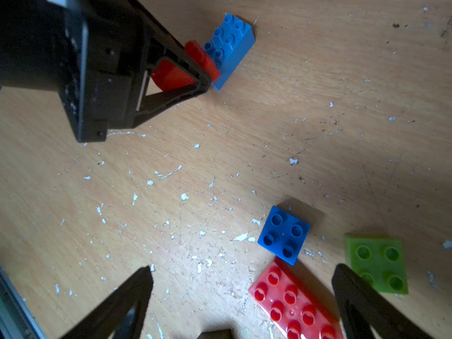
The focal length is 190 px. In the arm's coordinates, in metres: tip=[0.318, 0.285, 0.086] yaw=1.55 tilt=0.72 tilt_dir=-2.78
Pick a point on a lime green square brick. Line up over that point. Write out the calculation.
Lime green square brick: pixel (374, 254)
Going straight down, the gripper lands at: (265, 246)
Error right in the picture ≈ 0.077 m
Error up in the picture ≈ 0.004 m
Picture right, in the arm's axes = (cos(yaw), sin(yaw)) = (cos(1.55), sin(1.55)) = (0.021, 1.000)
Picture up, in the arm's axes = (-sin(yaw), cos(yaw)) = (-1.000, 0.021)
Move = error right × picture right + error up × picture up = 0.077 × (0.021, 1.000) + 0.004 × (-1.000, 0.021) = (-0.002, 0.077) m
New position = tip + move = (0.318, 0.285) + (-0.002, 0.077) = (0.316, 0.362) m
Length of the move = √((-0.002)² + 0.077²) = 0.077 m
Lined up already (within 0.02 m)? 0.077 ≥ 0.02, so no
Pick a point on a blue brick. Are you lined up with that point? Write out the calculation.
Blue brick: pixel (231, 43)
Going straight down, the gripper lands at: (265, 246)
Error right in the picture ≈ -0.025 m
Error up in the picture ≈ 0.181 m
Picture right, in the arm's axes = (cos(yaw), sin(yaw)) = (cos(1.55), sin(1.55)) = (0.021, 1.000)
Picture up, in the arm's axes = (-sin(yaw), cos(yaw)) = (-1.000, 0.021)
Move = error right × picture right + error up × picture up = -0.025 × (0.021, 1.000) + 0.181 × (-1.000, 0.021) = (-0.182, -0.021) m
New position = tip + move = (0.318, 0.285) + (-0.182, -0.021) = (0.136, 0.264) m
Length of the move = √((-0.182)² + (-0.021)²) = 0.183 m
Lined up (within 0.02 m)? 0.183 ≥ 0.02, so no
